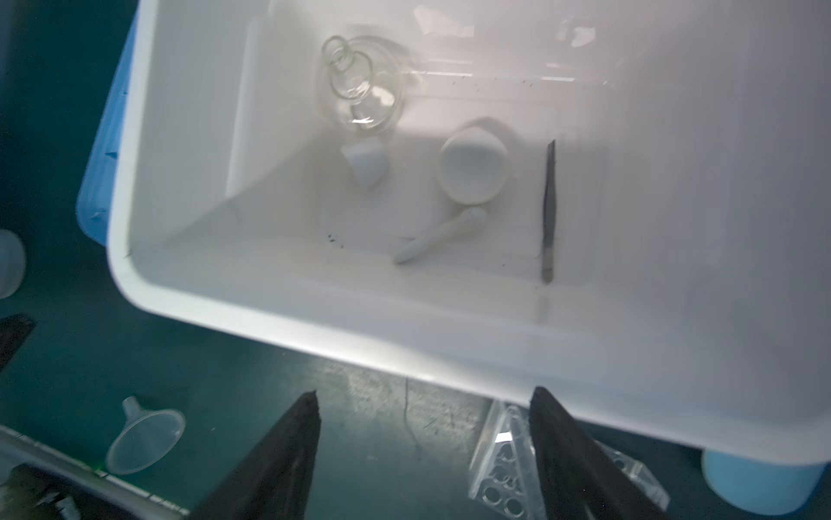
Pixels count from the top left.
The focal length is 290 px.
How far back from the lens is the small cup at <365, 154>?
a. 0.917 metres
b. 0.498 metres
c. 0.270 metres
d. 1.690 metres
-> c.
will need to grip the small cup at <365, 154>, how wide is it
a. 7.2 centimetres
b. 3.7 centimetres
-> b.
